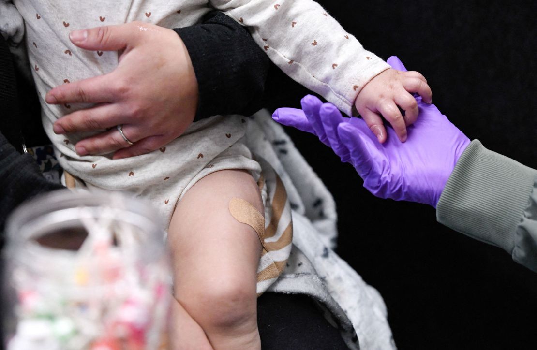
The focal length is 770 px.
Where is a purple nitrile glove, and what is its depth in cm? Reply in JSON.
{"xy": [393, 156], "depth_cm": 73.0}
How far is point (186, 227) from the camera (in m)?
0.697
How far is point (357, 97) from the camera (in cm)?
74.3
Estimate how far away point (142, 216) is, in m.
0.484
